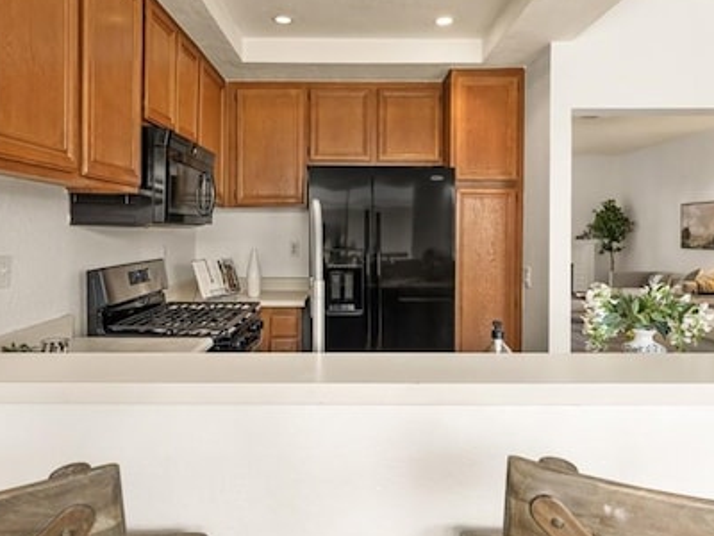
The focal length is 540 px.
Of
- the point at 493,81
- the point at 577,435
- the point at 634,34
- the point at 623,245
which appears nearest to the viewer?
the point at 577,435

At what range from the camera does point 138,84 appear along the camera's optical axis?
7.23ft

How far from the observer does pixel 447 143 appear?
3626 millimetres

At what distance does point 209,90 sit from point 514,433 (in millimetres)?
2967

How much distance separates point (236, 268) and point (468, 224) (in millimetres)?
1841

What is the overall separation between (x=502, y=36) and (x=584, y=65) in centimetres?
48

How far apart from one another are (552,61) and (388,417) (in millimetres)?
2525

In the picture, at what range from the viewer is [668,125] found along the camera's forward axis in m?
6.12

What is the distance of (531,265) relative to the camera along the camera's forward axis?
3.30m

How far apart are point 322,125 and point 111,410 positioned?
300 cm

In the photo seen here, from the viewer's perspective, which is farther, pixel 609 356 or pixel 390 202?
pixel 390 202

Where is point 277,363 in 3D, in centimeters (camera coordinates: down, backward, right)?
(20, -117, -17)

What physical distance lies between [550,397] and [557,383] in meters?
0.03

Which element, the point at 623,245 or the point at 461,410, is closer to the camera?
the point at 461,410

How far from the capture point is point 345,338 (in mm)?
3502

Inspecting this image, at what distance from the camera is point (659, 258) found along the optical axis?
24.6 feet

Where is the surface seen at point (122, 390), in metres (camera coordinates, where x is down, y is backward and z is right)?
(0.23, -1.05, -0.44)

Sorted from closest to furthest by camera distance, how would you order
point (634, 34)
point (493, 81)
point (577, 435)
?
point (577, 435), point (634, 34), point (493, 81)

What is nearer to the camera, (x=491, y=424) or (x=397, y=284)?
(x=491, y=424)

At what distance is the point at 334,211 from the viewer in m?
3.49

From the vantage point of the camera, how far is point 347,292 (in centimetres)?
350

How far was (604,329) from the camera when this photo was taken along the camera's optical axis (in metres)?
1.60

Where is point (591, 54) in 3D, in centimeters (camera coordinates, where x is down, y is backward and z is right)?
(-117, -287, 128)
